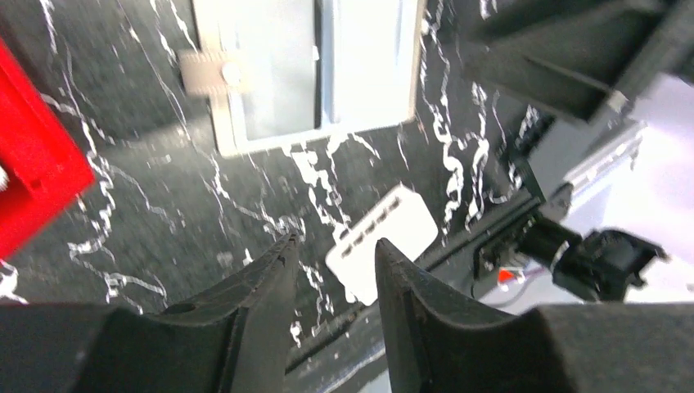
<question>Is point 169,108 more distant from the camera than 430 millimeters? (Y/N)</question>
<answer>N</answer>
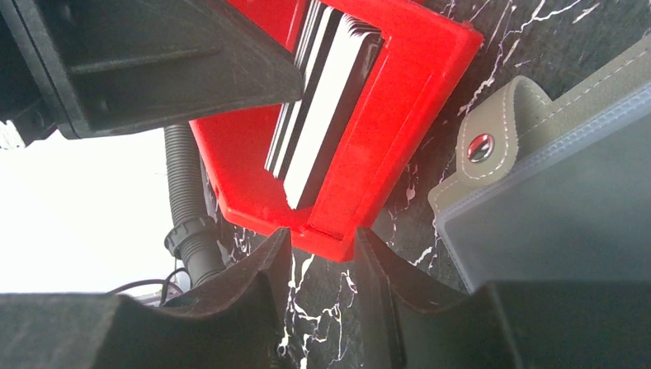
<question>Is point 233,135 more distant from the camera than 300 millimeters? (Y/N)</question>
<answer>N</answer>
